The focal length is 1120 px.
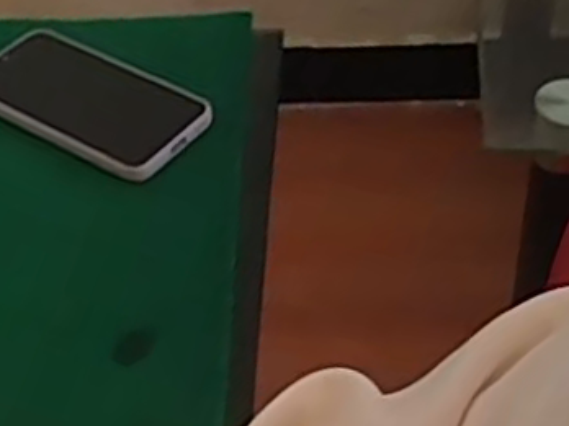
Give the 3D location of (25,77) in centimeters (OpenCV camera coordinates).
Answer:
(-16.7, -8.8, 73.1)

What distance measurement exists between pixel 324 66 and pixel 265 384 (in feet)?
1.711

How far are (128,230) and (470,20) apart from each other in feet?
3.596

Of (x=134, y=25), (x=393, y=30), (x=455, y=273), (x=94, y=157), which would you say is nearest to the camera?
(x=94, y=157)

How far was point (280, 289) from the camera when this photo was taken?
1.560 m

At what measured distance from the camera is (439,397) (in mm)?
411

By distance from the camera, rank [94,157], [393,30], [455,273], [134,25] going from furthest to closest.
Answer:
[393,30]
[455,273]
[134,25]
[94,157]

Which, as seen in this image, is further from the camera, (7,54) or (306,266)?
(306,266)

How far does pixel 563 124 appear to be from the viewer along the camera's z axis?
45.29 inches

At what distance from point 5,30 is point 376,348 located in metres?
0.974

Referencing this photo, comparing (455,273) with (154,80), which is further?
(455,273)

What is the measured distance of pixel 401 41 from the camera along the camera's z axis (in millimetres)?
1735

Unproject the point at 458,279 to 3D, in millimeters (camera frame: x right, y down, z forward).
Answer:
(243, 94, 1548)

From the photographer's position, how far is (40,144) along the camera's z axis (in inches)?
28.12

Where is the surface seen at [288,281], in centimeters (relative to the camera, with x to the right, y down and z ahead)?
(0.6, 9.6, 155.9)

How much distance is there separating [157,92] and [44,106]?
7.7cm

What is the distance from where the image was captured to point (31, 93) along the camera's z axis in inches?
28.68

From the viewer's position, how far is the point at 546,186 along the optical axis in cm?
124.0

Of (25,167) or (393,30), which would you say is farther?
(393,30)

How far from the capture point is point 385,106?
6.004ft

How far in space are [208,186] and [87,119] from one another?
0.091 meters

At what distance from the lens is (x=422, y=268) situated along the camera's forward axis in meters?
1.545

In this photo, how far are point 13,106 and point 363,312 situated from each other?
3.133 feet
